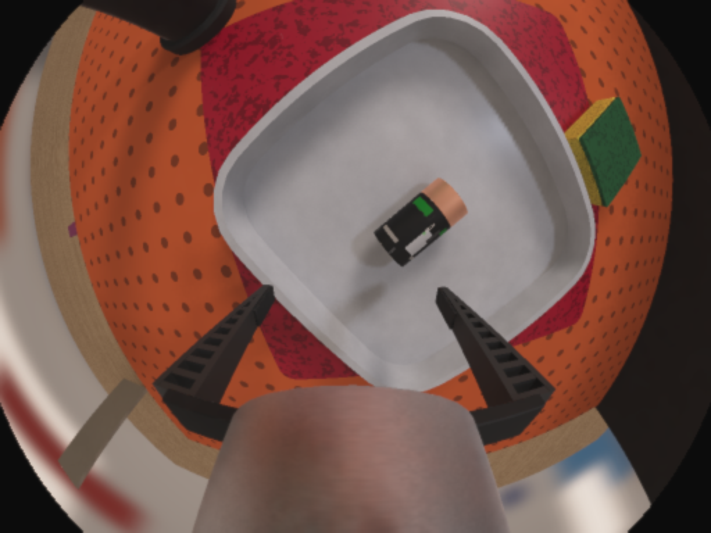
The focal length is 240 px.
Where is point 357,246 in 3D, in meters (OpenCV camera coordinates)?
(0.002, -0.016, 0.187)

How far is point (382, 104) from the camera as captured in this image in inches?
5.78

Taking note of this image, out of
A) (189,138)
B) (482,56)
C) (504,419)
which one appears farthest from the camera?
(189,138)

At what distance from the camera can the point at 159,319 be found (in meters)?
0.24

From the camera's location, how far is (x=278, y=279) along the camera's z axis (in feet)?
0.57

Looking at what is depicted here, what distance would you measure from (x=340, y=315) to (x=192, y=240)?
0.541 ft

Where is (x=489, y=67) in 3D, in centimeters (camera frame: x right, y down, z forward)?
(10.9, -16.1, 12.1)

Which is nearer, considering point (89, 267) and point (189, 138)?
point (189, 138)

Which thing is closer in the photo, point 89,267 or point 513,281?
point 513,281

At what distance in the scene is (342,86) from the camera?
143 mm

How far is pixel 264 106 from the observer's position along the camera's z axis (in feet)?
0.50

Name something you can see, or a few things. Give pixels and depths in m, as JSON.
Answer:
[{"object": "battery", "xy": [421, 221], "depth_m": 0.145}, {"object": "tray", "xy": [375, 163], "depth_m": 0.163}, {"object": "sponge", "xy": [592, 156], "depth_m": 0.111}]

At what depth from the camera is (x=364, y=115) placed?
151mm

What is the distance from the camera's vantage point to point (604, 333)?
21.6 cm

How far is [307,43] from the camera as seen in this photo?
5.11 inches

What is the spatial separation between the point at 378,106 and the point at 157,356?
44.2cm

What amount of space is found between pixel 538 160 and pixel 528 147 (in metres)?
0.01

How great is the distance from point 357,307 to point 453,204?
11.8 cm
